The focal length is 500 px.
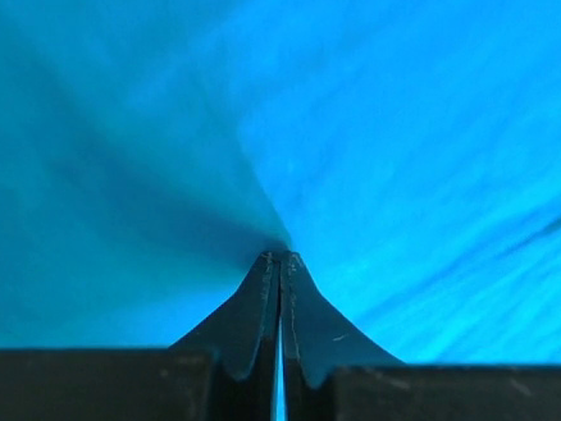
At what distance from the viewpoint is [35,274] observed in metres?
0.125

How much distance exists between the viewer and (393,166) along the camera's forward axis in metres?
0.144

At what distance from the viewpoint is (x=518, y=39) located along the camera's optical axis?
0.132 meters

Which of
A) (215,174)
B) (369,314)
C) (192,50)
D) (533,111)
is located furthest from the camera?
(369,314)

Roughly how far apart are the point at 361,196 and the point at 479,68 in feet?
0.155

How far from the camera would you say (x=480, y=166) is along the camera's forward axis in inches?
6.16

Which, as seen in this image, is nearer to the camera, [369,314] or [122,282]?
[122,282]

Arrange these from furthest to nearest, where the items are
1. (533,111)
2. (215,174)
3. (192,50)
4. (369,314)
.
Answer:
(369,314) > (533,111) > (215,174) > (192,50)

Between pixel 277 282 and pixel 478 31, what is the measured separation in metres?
0.081

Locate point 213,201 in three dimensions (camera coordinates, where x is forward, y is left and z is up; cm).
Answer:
(13.0, 1.7, 0.2)

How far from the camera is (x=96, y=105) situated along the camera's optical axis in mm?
105

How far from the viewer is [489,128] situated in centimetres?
14.8

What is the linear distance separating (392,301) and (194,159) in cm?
9.9

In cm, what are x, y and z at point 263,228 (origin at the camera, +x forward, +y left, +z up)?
(14.1, 0.5, -0.5)

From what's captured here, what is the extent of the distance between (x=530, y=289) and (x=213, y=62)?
0.562 ft

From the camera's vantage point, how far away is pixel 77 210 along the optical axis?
0.388ft

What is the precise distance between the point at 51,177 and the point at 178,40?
0.042 metres

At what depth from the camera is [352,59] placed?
0.119 metres

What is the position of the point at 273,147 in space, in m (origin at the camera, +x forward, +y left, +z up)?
(0.126, 0.002, 0.016)

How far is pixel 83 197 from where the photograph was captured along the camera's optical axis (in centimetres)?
11.7

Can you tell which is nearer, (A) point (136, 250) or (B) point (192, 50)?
(B) point (192, 50)

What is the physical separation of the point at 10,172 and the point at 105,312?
0.167 feet

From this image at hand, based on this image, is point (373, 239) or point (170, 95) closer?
point (170, 95)
